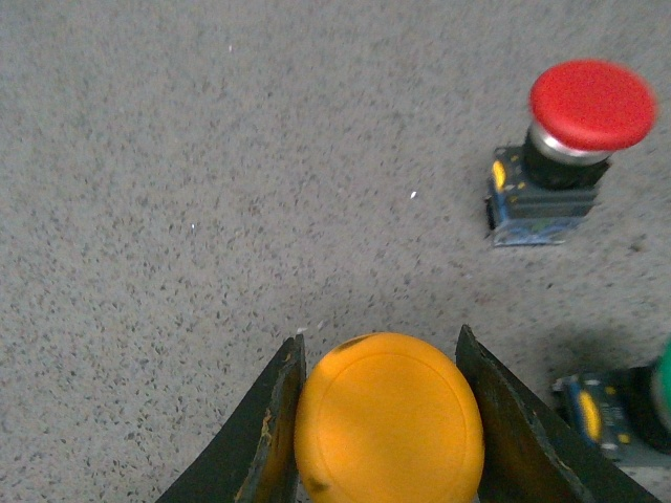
Query: Figure out the depth difference between point x=392, y=95 and the closer red-capped button near x=589, y=105
Result: My estimate is 0.115 m.
Query: What distance separates point x=93, y=178 from the red-capped button near x=589, y=105?
Result: Around 0.242 m.
Query: Is point x=93, y=178 in excess of 0.1 m from the lens?
Result: yes
Query: Which lies at a shorter distance from the camera: point x=409, y=262 or point x=509, y=89?
Result: That would be point x=409, y=262.
Query: How much distance separates the camera from point x=198, y=165?
Result: Roughly 0.234 m.
Query: Depth to point x=470, y=211, please.
Result: 0.205 m from the camera.
